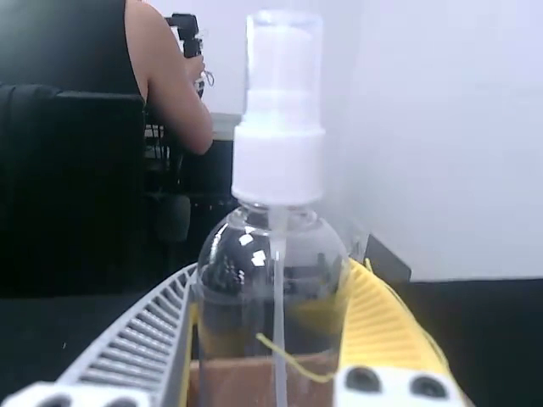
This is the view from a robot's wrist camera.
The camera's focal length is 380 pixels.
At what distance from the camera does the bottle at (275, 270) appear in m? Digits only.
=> 0.096
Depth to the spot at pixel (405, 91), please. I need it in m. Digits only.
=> 1.241
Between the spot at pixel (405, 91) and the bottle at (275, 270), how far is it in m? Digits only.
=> 1.284
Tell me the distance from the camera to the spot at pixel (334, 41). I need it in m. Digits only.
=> 1.614
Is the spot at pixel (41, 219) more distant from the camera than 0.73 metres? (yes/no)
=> No.
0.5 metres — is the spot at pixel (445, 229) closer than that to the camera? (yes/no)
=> No.
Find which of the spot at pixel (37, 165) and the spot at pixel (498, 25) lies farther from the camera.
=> spot at pixel (498, 25)
